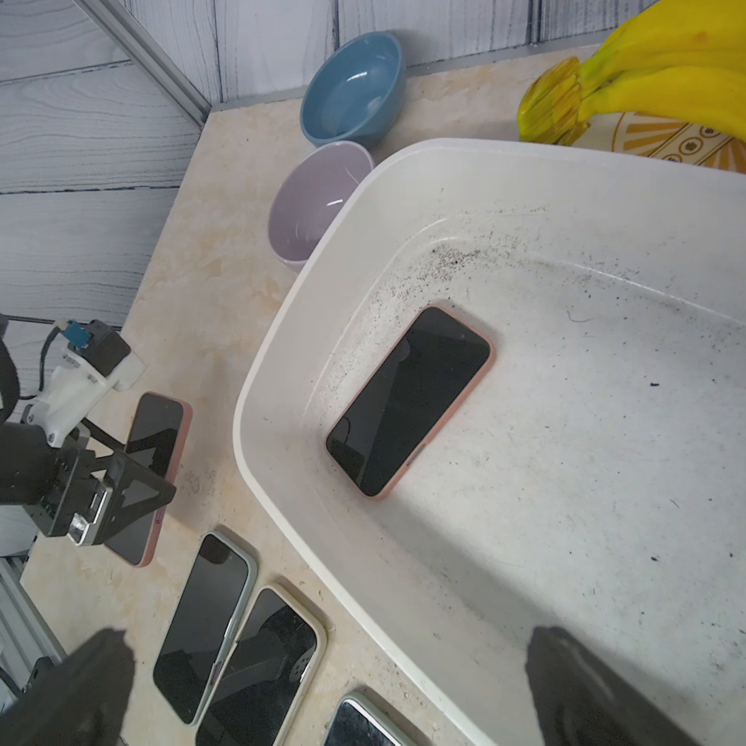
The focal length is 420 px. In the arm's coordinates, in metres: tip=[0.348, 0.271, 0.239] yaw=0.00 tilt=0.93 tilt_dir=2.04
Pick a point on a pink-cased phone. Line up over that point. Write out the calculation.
Pink-cased phone: at (445, 309)
Going straight down, the gripper lands at: (510, 578)
Gap right in the image ≈ -0.024 m
Gap up in the image ≈ 0.186 m
Image right, in the arm's axes = (cos(yaw), sin(yaw)) = (cos(0.00), sin(0.00)) = (1.000, 0.000)
Image up, in the arm's axes = (-sin(yaw), cos(yaw)) = (0.000, 1.000)
Move = gap right × image right + gap up × image up = -0.024 × (1.000, 0.000) + 0.186 × (0.000, 1.000) = (-0.024, 0.186) m
Goal = tip + move = (0.348, 0.271) + (-0.024, 0.186) = (0.324, 0.457) m
Distance to move = √((-0.024)² + 0.186²) = 0.188 m
Lined up before the move (within 0.02 m)? 0.188 ≥ 0.02, so no
